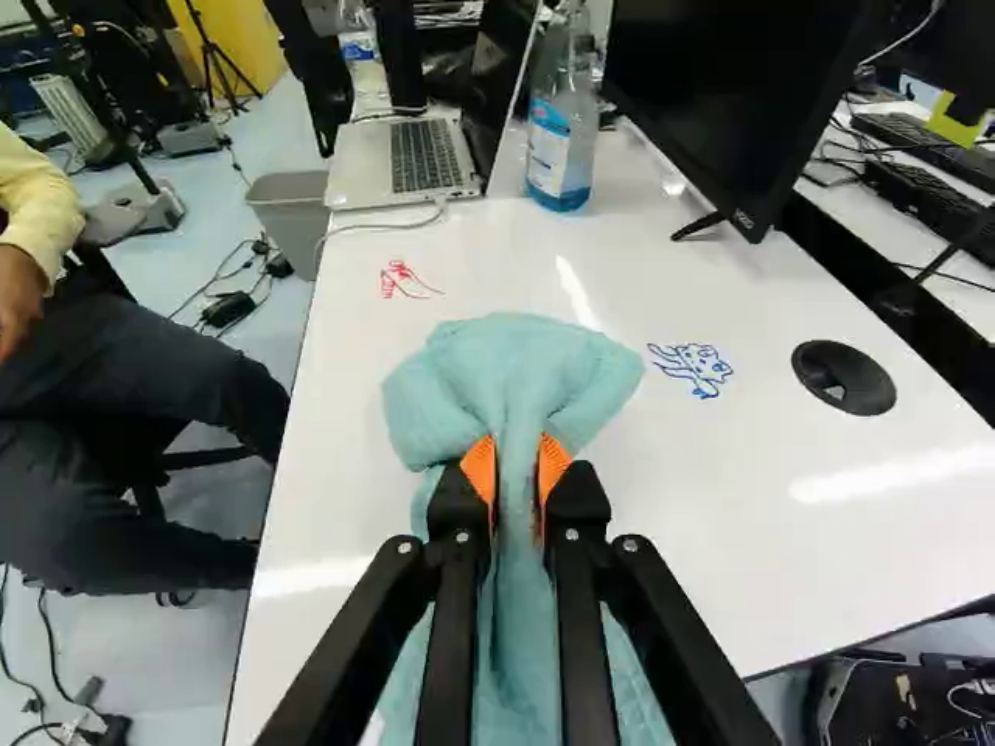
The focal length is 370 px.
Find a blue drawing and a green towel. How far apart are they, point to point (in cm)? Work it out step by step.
Blue drawing: pixel (691, 366), depth ≈ 35.2 cm
Green towel: pixel (521, 366), depth ≈ 18.2 cm
Difference across the image ≈ 16.6 cm
Depth difference = 35.2 − 18.2 = 17.0 cm
Straight-line distance = √(difference across the image² + depth difference²) = √(16.6² + 17.0²) = 23.8 cm
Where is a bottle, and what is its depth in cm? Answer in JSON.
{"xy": [562, 108], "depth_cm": 43.5}
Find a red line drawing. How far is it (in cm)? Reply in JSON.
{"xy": [408, 285], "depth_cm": 42.6}
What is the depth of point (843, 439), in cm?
30.4
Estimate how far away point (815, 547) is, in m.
0.253
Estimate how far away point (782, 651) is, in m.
0.217
